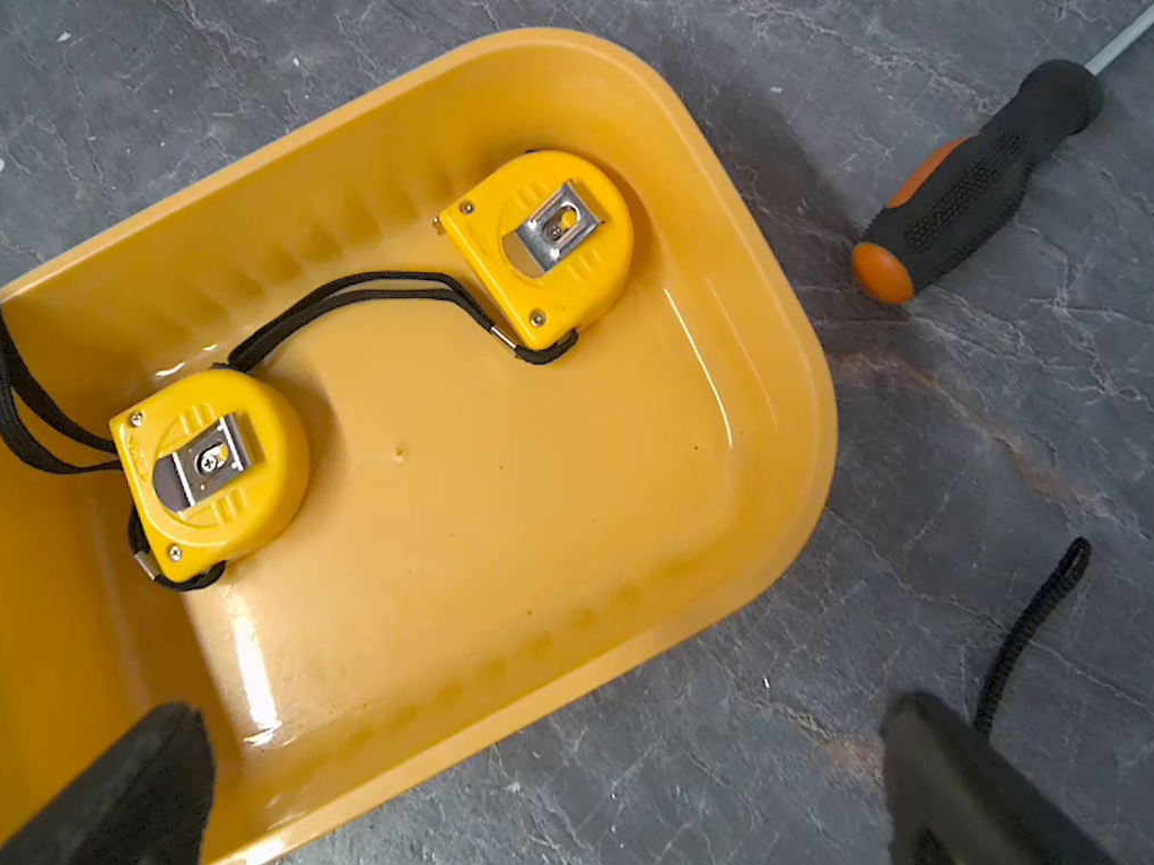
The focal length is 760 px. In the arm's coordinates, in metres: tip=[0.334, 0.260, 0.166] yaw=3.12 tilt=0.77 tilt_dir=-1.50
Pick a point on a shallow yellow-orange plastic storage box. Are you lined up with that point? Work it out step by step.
Shallow yellow-orange plastic storage box: at (542, 518)
Spot straight below the gripper: (575, 676)
Error right in the image ≈ -0.013 m
Error up in the image ≈ 0.039 m
Image right, in the arm's axes = (cos(yaw), sin(yaw)) = (cos(3.12), sin(3.12)) = (-1.000, 0.022)
Image up, in the arm's axes = (-sin(yaw), cos(yaw)) = (-0.022, -1.000)
Move = error right * image right + error up * image up = -0.013 * (-1.000, 0.022) + 0.039 * (-0.022, -1.000) = (0.012, -0.039) m
New position = tip + move = (0.334, 0.260) + (0.012, -0.039) = (0.346, 0.221) m
Length of the move = sqrt(0.012^2 + (-0.039)^2) = 0.041 m
Lined up (within 0.02 m)? 0.041 >= 0.02, so no
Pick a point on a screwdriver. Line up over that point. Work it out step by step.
Screwdriver: at (955, 203)
Spot straight below the gripper: (575, 676)
Error right in the image ≈ 0.117 m
Error up in the image ≈ 0.126 m
Image right, in the arm's axes = (cos(yaw), sin(yaw)) = (cos(3.12), sin(3.12)) = (-1.000, 0.022)
Image up, in the arm's axes = (-sin(yaw), cos(yaw)) = (-0.022, -1.000)
Move = error right * image right + error up * image up = 0.117 * (-1.000, 0.022) + 0.126 * (-0.022, -1.000) = (-0.120, -0.123) m
New position = tip + move = (0.334, 0.260) + (-0.120, -0.123) = (0.214, 0.137) m
Length of the move = sqrt((-0.120)^2 + (-0.123)^2) = 0.172 m
Already lined up (within 0.02 m)? 0.172 >= 0.02, so no
